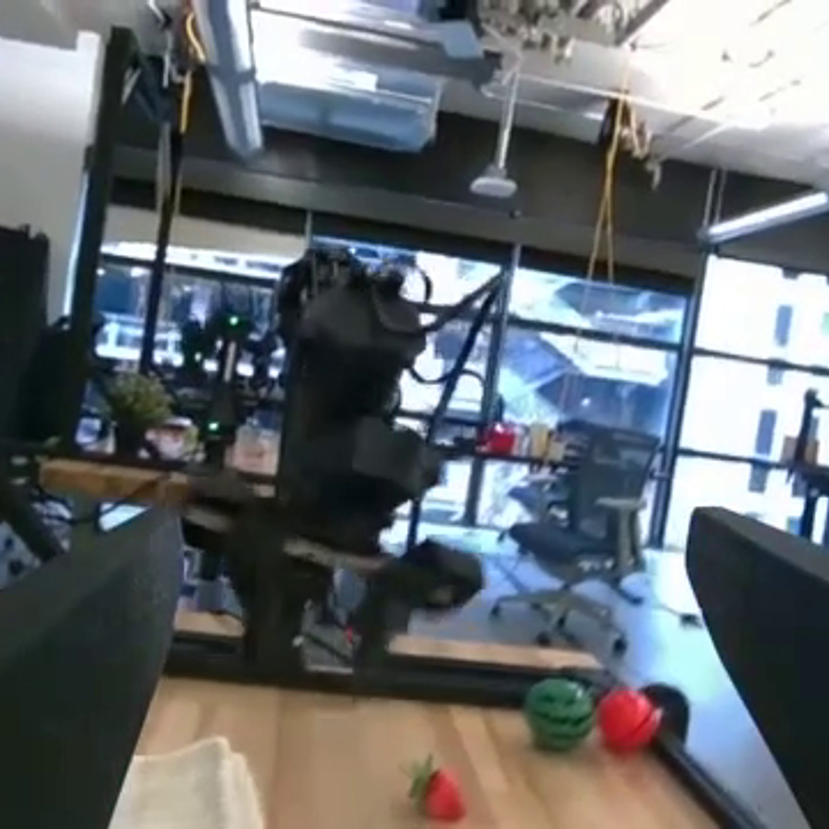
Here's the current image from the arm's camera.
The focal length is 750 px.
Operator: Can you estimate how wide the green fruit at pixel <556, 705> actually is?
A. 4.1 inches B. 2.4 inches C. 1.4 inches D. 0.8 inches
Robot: B.
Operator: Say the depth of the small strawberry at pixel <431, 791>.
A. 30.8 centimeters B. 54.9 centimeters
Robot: B.
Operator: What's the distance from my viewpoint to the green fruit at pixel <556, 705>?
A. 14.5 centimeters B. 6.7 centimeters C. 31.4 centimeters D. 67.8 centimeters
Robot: D.
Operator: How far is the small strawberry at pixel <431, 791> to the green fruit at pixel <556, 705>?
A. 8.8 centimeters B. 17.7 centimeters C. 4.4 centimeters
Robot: B.
